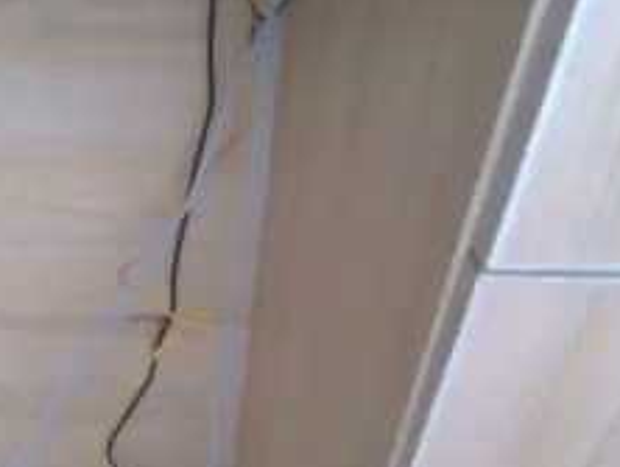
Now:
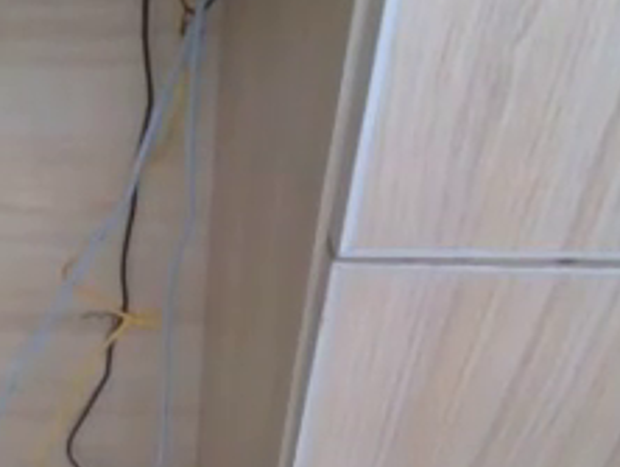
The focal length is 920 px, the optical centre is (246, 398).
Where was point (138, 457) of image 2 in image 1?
[180, 460]
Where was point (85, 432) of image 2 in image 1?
[126, 435]
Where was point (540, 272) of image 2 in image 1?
out of view
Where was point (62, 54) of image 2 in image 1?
[128, 59]
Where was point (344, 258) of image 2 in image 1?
[492, 271]
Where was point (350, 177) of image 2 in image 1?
[508, 191]
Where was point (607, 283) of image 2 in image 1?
out of view
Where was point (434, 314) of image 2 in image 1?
[566, 325]
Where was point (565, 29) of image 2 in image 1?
out of view
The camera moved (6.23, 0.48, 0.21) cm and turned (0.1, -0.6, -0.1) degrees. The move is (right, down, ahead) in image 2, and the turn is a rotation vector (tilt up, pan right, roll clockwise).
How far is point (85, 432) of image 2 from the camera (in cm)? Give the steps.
In image 1: (126, 435)
Lens distortion: small
With the camera's turn undone = (126, 435) rotated by (-0.1, 0.6, 0.1) degrees = (136, 436)
Disparity in x = 136 − 85 = 51 px
Pixels from centre = 136 − 246 = -110 px
Depth = (focal length × move right − pixels from centre × move ahead) / disparity = (920 × 6.23 − (-110) × 0.21) / 51 = (5731.6 − (-23.1)) / 51 = 5754.7 / 51 = 112.8 cm
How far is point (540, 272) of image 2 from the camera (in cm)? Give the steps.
In image 1: out of view, so can't triangulate
Depth ≈ 37.6 cm
